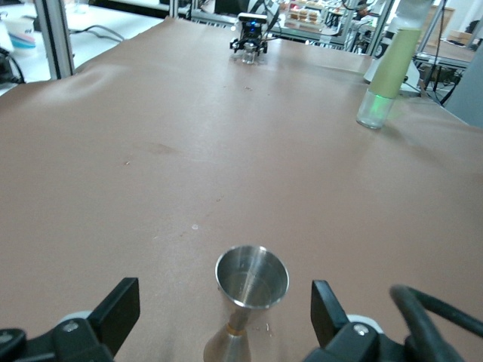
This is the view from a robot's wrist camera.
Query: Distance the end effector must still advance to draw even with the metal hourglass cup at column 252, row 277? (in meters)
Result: 0.046 meters.
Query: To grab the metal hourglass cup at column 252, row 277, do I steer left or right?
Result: Right.
